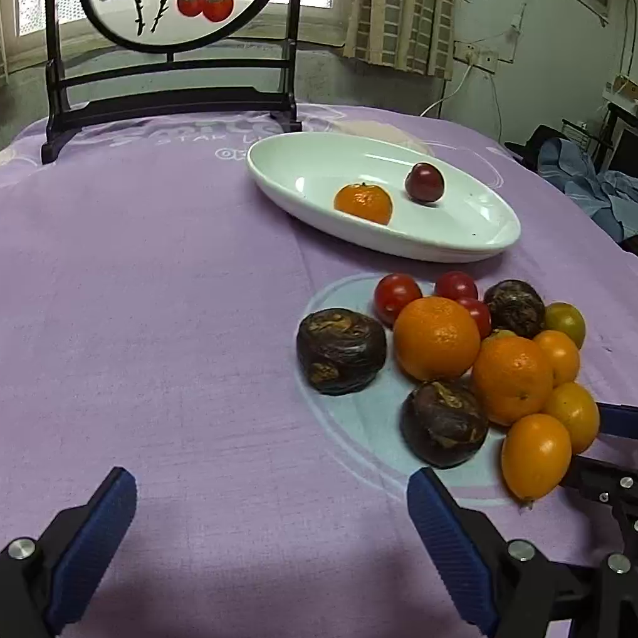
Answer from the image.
Operator: Imagine sliding the dark brown fruit seen at (341, 345) to where the purple cloth seen at (94, 311) is: how far left/right, up/down and forward/back does it go, by the camera's axes? In cm, please. Count right and down and forward as positive.
Robot: [-13.4, -2.2, 3.2]
Operator: Along the horizontal axis of the image, is the purple cloth seen at (94, 311) left or right of the white plate seen at (299, 170)?
Robot: left
Operator: Is the dark brown fruit seen at (341, 345) too wide to go between the gripper's fingers at their full opening of 11 cm? Reply YES or NO.
Robot: NO
Operator: Is the purple cloth seen at (94, 311) supposed to come closer to the camera or go farther from the camera to get to the white plate seen at (299, 170)?
Robot: farther
Operator: Against the purple cloth seen at (94, 311), is the white plate seen at (299, 170) down or up in the picture?
Robot: up
